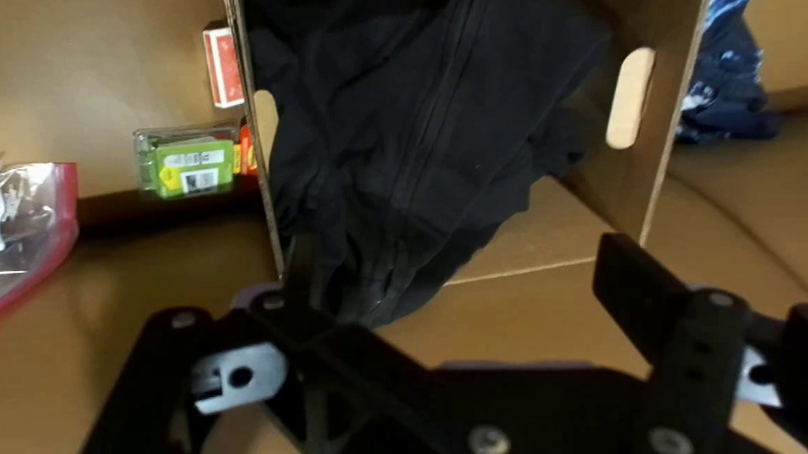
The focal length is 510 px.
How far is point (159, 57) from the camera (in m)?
0.587
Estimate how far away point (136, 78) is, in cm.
58.9
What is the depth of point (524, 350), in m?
0.485
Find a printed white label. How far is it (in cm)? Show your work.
Pixel: (197, 180)
Edge pixels: (181, 183), (217, 179)
Size in pixels = sqrt((217 - 181)^2 + (183 - 179)^2) = 36 px
True size: about 4.4 cm
Depth = focal length * true size / size in pixels = 510 * 4.4 / 36 = 62.3 cm
